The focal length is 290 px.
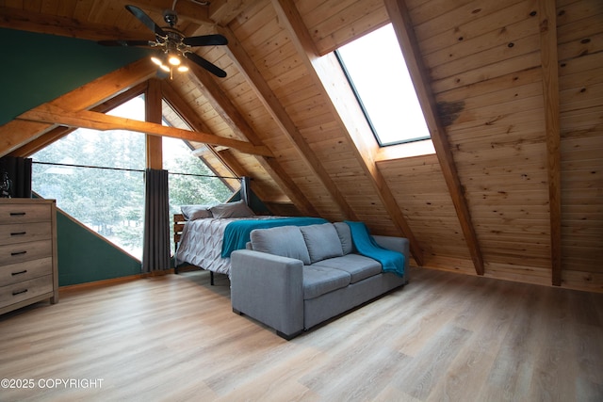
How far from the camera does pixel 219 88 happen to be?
391 cm

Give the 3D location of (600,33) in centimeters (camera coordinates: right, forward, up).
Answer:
(190, 181, 106)

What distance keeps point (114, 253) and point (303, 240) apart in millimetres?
2606

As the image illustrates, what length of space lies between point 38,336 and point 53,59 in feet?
8.40

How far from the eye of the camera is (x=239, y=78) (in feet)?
11.8

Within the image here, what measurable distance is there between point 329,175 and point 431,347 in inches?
102

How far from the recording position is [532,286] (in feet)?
11.3

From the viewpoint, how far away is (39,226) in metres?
2.77

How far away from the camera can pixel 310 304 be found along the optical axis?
234 cm

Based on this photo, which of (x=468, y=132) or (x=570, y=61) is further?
(x=468, y=132)

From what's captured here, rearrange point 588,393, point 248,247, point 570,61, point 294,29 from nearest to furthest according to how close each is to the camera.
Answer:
point 588,393 < point 570,61 < point 294,29 < point 248,247

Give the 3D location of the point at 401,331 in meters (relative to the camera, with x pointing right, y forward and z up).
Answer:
(0.82, 2.34, -1.08)

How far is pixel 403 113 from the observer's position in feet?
10.2

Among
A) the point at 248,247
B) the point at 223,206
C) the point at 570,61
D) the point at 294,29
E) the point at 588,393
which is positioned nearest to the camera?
the point at 588,393

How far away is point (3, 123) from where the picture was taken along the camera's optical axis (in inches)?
99.5

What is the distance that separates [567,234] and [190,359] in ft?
12.4

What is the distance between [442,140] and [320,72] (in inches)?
52.9

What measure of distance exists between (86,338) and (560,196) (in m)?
4.24

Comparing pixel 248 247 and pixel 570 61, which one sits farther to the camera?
pixel 248 247

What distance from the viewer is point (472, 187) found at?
3.11m

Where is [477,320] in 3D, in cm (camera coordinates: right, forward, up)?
(156, 254, -107)

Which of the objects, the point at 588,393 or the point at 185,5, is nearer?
the point at 588,393

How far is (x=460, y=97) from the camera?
2479 millimetres
